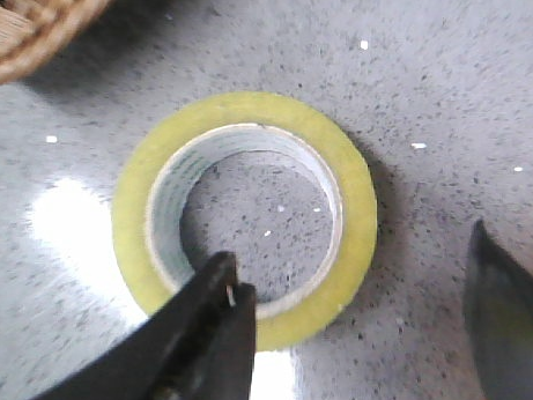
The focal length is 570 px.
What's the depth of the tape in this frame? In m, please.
0.245

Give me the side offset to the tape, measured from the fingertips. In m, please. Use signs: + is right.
-0.060

